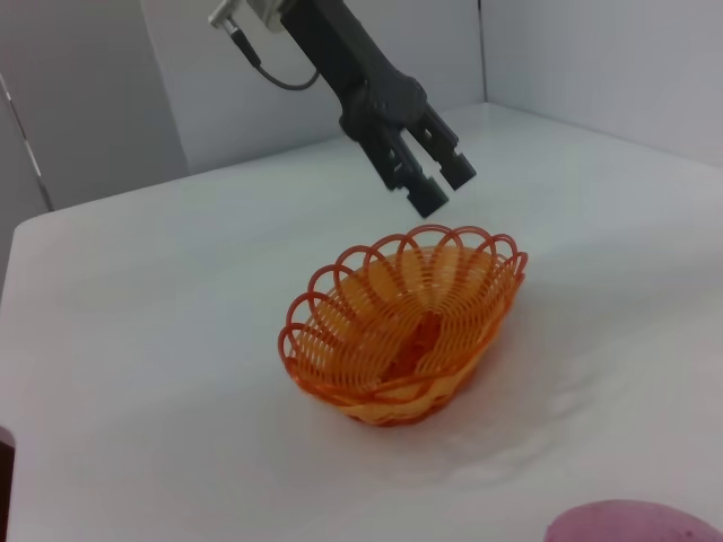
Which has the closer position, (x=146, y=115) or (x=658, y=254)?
(x=658, y=254)

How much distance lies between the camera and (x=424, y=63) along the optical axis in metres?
0.88

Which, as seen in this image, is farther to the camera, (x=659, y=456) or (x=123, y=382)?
(x=123, y=382)

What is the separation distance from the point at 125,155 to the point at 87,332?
0.65 m

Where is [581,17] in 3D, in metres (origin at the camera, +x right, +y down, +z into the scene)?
(0.213, -0.257, 0.694)

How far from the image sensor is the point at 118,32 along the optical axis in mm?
973

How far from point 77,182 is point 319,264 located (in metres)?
0.73

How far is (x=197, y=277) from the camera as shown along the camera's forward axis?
0.54 meters

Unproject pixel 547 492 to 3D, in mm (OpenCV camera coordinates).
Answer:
(74, 92, 287)

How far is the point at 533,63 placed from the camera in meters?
0.79

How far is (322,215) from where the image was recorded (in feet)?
2.06

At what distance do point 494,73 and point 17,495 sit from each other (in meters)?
0.73

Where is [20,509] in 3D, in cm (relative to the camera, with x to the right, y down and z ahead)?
(-16.7, 11.4, 33.1)

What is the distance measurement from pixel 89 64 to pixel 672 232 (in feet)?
2.77

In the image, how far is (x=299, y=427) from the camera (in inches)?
13.88

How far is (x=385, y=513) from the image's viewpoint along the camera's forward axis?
0.955ft

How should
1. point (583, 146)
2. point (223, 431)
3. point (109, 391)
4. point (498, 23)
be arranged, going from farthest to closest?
point (498, 23) → point (583, 146) → point (109, 391) → point (223, 431)

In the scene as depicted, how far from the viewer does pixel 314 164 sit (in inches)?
30.81

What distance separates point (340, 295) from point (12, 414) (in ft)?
0.68

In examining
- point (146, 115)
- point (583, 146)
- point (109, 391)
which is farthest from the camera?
point (146, 115)

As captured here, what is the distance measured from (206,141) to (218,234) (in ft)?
0.83

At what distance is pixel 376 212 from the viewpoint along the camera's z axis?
2.006 ft

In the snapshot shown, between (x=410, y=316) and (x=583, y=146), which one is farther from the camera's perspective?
(x=583, y=146)
